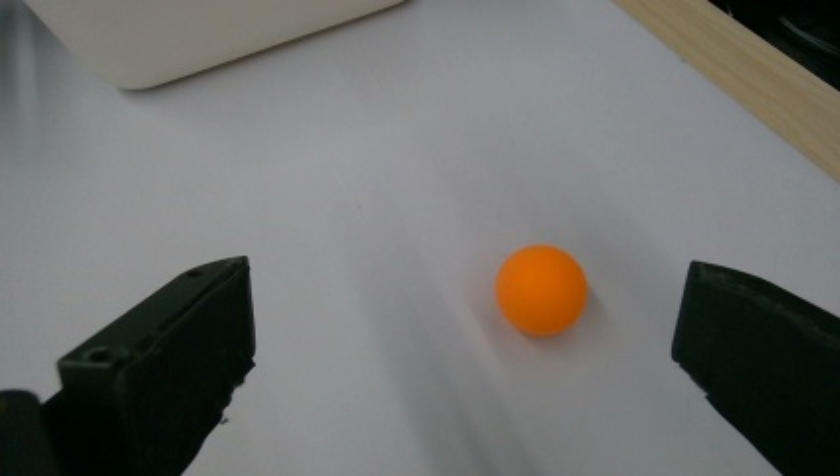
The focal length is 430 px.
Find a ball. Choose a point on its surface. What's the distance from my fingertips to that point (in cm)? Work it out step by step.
Where the fingertips would meet: at (453, 263), depth ≈ 11.2 cm
Ball: at (541, 290), depth ≈ 18.1 cm
Ahead = object depth - fingertip depth = 18.1 - 11.2 = 6.9 cm
Right of the fingertips ≈ 4.3 cm
Down from the fingertips ≈ 1.6 cm
Total distance = √(ahead² + right² + down²) = √(6.9² + 4.3² + 1.6²) = 8.3 cm
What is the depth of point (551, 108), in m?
0.272
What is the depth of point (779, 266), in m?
0.213
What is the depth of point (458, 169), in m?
0.253
